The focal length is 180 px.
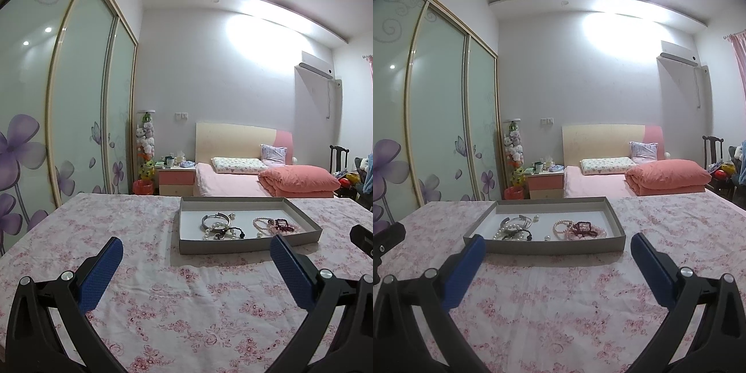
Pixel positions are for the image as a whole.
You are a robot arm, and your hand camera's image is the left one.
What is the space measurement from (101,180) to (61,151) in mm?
667

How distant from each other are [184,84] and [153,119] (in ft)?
2.185

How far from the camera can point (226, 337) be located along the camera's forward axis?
15.5cm

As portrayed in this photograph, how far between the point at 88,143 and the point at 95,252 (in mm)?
1231

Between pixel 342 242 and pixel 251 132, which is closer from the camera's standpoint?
pixel 342 242

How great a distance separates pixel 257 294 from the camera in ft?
0.716

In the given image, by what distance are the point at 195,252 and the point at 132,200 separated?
1.031ft

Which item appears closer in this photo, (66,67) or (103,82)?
(66,67)

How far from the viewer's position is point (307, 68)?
189.4 centimetres

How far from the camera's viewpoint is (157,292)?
0.752 ft

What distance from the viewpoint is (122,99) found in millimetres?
1844

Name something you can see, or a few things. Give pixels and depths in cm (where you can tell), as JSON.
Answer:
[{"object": "silver bangle", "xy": [215, 218]}, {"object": "shallow grey tray", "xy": [242, 246], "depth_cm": 31.2}, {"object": "nightstand", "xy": [175, 180], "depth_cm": 219.9}, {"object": "bed", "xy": [234, 183], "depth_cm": 171.5}, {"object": "table", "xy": [54, 230], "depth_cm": 34.9}]

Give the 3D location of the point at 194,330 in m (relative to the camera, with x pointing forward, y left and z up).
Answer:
(0.168, -0.008, -0.181)

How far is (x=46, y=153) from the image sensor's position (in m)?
0.715

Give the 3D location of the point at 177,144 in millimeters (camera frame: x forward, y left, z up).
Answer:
(2400, 132, 583)

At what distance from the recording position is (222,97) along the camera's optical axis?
221.4 centimetres

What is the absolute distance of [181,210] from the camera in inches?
19.34
